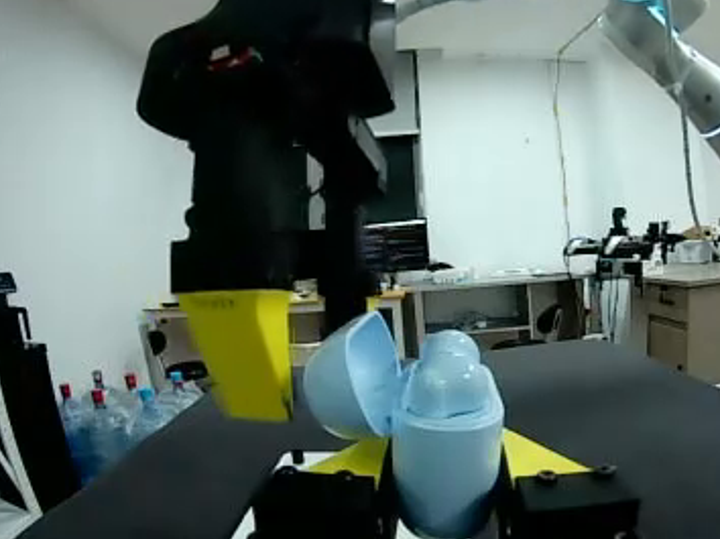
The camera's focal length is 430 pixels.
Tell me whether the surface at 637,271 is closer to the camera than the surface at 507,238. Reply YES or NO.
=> YES
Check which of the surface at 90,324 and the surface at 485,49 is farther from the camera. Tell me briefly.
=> The surface at 485,49 sits farther back.
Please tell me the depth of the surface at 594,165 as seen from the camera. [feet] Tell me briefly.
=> Its depth is about 8.6 feet.
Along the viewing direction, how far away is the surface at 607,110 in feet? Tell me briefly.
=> It's about 8.3 feet away.
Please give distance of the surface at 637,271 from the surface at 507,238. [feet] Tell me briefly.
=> Approximately 3.4 feet.
